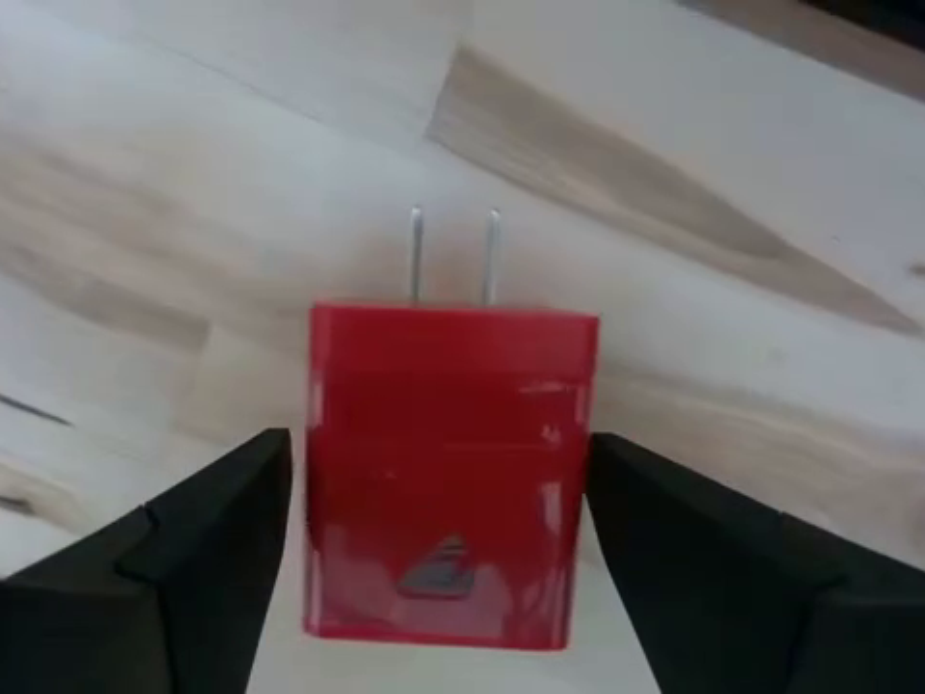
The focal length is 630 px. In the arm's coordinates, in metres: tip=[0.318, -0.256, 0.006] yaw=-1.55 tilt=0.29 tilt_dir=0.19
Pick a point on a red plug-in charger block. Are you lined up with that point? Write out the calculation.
Red plug-in charger block: at (453, 473)
Going straight down, the gripper lands at: (441, 456)
Error right in the picture ≈ 0.002 m
Error up in the picture ≈ 0.000 m
Picture right, in the arm's axes = (cos(yaw), sin(yaw)) = (cos(-1.55), sin(-1.55)) = (0.021, -1.000)
Picture up, in the arm's axes = (-sin(yaw), cos(yaw)) = (1.000, 0.021)
Move = error right × picture right + error up × picture up = 0.002 × (0.021, -1.000) + 0.000 × (1.000, 0.021) = (0.000, -0.002) m
New position = tip + move = (0.318, -0.256) + (0.000, -0.002) = (0.318, -0.258) m
Length of the move = √(0.000² + (-0.002)²) = 0.002 m
Lined up (within 0.02 m)? 0.002 < 0.02, so yes
